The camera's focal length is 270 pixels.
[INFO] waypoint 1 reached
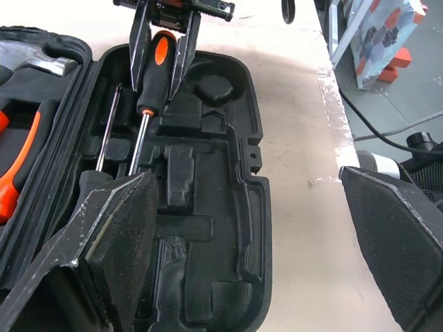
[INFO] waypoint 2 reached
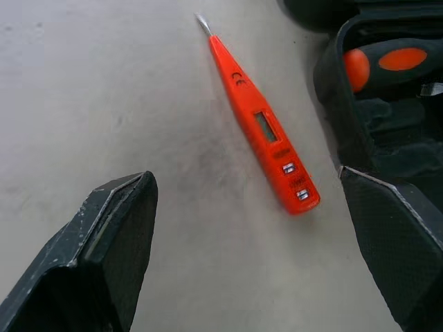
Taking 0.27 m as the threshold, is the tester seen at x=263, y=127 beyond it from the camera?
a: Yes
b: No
b
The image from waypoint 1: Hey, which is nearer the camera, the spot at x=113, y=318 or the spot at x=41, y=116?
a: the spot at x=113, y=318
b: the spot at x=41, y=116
a
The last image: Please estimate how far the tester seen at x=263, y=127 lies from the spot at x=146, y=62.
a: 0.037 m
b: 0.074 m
b
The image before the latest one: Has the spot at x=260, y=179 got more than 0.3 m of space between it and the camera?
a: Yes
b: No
b
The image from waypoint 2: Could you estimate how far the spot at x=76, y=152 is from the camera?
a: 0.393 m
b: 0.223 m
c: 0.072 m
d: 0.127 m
d
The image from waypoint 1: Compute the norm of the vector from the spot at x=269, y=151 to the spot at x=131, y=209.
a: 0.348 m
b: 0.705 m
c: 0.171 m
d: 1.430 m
c
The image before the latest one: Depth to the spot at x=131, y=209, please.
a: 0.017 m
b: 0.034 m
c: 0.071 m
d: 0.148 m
c
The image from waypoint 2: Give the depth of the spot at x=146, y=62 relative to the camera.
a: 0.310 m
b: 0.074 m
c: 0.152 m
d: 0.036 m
c
